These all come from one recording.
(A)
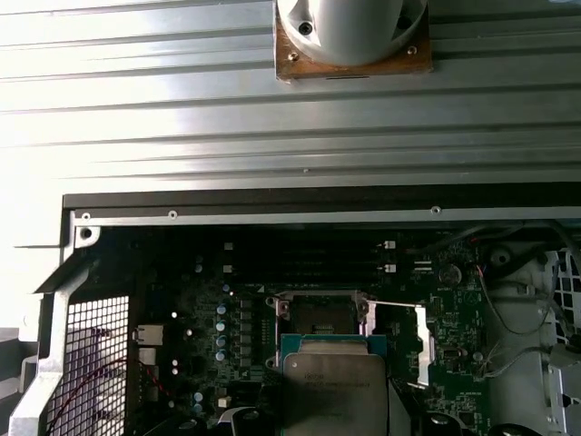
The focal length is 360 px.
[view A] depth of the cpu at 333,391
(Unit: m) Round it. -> About 0.14 metres.
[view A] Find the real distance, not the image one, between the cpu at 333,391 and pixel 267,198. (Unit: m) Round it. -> Roughly 0.10 metres in a straight line.
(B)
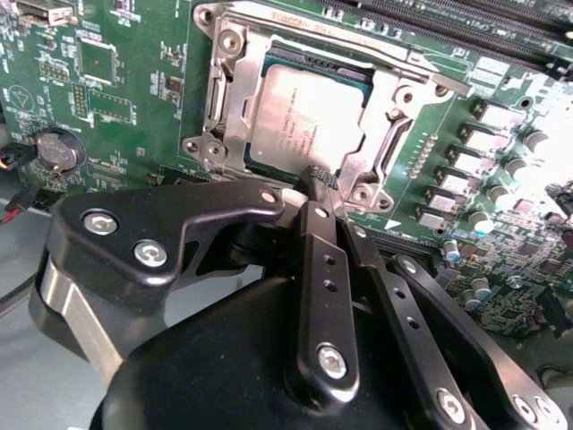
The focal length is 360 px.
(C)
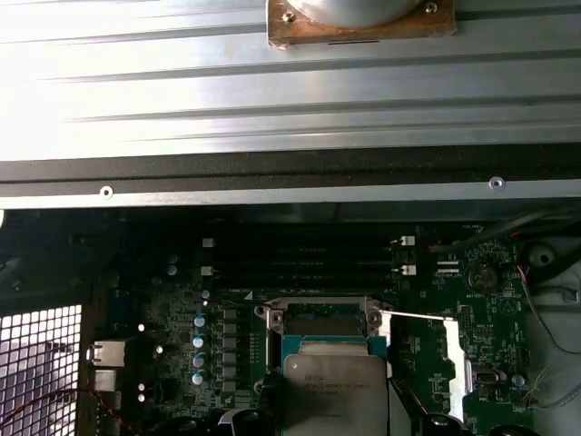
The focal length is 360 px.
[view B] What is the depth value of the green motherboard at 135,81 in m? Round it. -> Roughly 0.15 metres from the viewpoint.
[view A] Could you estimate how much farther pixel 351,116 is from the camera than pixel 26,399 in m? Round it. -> by 0.17 metres
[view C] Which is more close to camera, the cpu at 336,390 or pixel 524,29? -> The closer one is the cpu at 336,390.
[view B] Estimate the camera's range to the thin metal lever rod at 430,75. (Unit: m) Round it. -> It's 0.13 metres away.
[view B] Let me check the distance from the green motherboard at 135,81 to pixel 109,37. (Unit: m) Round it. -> I get 0.02 metres.
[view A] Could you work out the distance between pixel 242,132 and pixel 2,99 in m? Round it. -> The distance is about 0.28 metres.
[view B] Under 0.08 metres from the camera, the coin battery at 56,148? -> no
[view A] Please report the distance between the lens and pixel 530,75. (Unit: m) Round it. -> Close to 0.36 metres.
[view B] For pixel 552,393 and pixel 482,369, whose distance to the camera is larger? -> Pixel 552,393 is farther.
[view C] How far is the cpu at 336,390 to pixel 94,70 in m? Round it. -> I get 0.34 metres.
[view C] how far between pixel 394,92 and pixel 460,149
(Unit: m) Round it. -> Close to 0.20 metres.
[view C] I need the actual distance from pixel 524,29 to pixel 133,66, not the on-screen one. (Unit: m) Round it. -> ~0.34 metres
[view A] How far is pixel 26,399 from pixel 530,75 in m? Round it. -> 0.49 metres
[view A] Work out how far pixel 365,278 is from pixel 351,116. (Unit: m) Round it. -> Around 0.16 metres.
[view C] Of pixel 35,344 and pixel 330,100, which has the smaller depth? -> Pixel 35,344 is in front.
